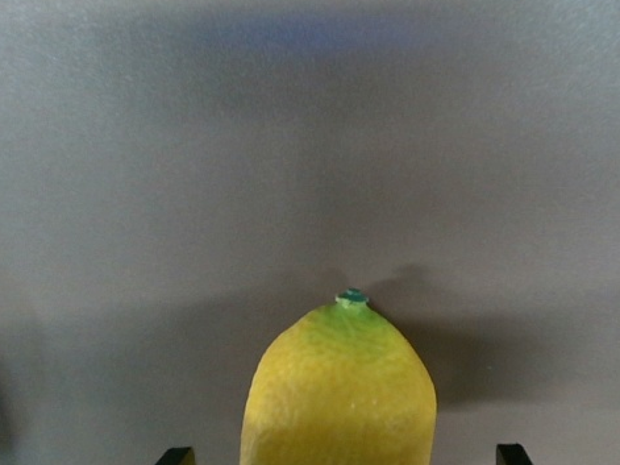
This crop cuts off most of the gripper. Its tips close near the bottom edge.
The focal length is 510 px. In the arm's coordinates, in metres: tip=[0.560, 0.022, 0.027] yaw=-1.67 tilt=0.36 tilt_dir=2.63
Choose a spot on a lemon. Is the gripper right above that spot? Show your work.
Lemon: pixel (338, 443)
Going straight down, the gripper lands at: (347, 452)
Offset right in the picture ~ 0.000 m
Offset up in the picture ~ 0.016 m
Picture right, in the arm's axes = (cos(yaw), sin(yaw)) = (cos(-1.67), sin(-1.67)) = (-0.099, -0.995)
Picture up, in the arm's axes = (-sin(yaw), cos(yaw)) = (0.995, -0.099)
Move = offset right * picture right + offset up * picture up = 0.000 * (-0.099, -0.995) + 0.016 * (0.995, -0.099) = (0.016, -0.002) m
Target = tip + move = (0.560, 0.022) + (0.016, -0.002) = (0.576, 0.020) m
Distance to move = sqrt(0.016**2 + (-0.002)**2) = 0.016 m
Lined up (within 0.02 m)? 0.016 < 0.02, so yes
